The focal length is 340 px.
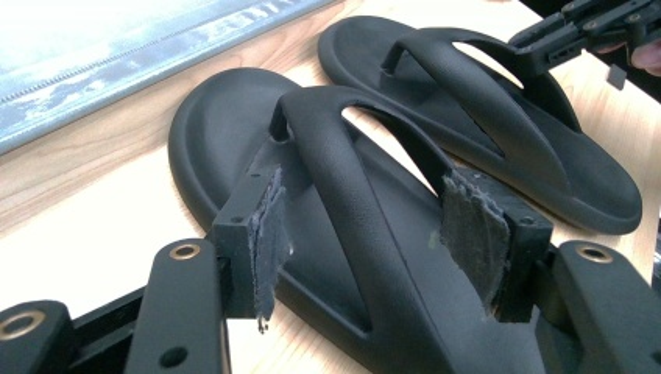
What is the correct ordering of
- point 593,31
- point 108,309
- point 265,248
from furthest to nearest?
point 593,31
point 265,248
point 108,309

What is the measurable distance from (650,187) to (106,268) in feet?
1.474

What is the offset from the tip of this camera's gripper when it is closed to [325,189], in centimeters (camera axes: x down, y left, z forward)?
(-0.1, 1.2, 4.4)

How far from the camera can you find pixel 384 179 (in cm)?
20.5

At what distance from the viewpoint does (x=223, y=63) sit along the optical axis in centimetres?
24.4

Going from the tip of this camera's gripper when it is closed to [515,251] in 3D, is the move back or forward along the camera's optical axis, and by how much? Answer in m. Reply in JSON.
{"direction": "back", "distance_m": 0.037}

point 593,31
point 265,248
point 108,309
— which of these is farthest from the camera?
point 593,31

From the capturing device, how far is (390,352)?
0.498 feet

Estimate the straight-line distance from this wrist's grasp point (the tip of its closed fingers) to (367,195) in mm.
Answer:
43

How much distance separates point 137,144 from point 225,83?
0.063 m

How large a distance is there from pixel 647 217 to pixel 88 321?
1.339 feet

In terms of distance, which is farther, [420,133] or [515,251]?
[420,133]

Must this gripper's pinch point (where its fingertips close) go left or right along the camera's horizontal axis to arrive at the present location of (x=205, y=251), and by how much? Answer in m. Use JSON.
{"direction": "left", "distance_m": 0.036}

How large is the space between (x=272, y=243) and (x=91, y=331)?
4.2 cm

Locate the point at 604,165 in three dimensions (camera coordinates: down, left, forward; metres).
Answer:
(-0.018, -0.231, 0.283)

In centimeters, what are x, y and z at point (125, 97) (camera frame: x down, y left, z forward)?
(-5.5, 12.6, 20.6)

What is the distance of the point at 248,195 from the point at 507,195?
0.216ft

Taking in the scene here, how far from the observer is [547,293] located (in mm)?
71

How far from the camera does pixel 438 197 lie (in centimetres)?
20.3

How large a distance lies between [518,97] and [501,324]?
0.695 feet

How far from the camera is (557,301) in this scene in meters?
0.068

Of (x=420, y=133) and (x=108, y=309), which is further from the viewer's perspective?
(x=420, y=133)

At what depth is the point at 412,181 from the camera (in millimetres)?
208

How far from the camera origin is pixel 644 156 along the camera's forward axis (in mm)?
348

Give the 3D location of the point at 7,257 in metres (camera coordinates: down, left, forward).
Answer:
(0.032, 0.145, 0.151)

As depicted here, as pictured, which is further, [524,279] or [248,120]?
[248,120]

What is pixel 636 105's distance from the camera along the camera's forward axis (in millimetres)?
397
